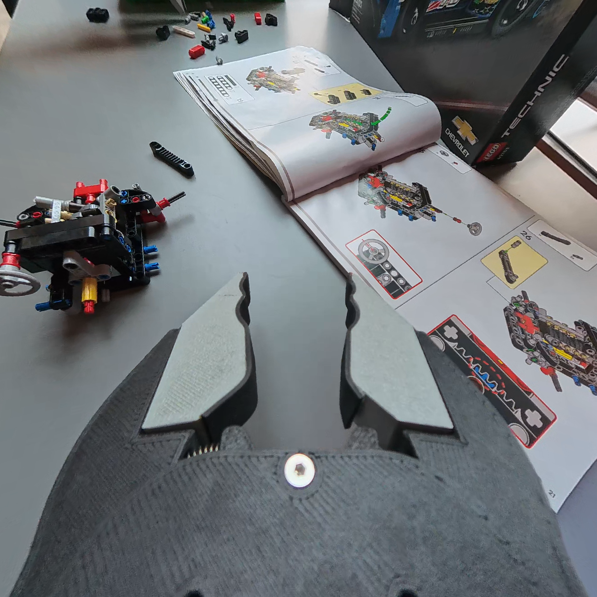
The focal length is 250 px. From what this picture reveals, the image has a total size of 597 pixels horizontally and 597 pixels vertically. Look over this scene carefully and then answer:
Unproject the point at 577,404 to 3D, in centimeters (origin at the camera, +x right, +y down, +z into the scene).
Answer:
(17.5, 6.7, 15.7)

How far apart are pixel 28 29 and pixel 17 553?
60.1 cm

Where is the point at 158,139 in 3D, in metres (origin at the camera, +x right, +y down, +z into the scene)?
(-0.144, -0.164, 0.259)

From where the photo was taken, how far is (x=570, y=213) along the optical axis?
240 mm

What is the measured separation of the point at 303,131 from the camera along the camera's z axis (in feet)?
0.780

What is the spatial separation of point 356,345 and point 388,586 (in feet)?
0.185

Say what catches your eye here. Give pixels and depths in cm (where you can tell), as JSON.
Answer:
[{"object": "part-built model", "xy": [84, 238], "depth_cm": 14.3}, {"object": "grey steering wheel", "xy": [17, 284]}, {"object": "dark set box", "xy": [484, 84], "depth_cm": 22.8}, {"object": "glossy instruction booklet", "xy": [371, 181], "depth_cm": 24.1}, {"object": "slim black toothed beam", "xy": [173, 159], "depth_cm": 23.7}]

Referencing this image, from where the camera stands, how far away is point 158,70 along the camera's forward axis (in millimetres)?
320

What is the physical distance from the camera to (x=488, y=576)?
0.038 metres

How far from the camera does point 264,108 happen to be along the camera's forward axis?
0.278 m

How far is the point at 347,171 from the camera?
0.233m

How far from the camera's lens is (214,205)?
0.729ft

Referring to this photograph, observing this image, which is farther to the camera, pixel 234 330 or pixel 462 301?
pixel 462 301

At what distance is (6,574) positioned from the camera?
0.114 metres

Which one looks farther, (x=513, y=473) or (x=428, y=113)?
(x=428, y=113)

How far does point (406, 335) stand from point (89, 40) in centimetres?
55.5

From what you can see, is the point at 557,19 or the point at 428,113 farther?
the point at 428,113

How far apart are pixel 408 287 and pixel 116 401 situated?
0.603ft
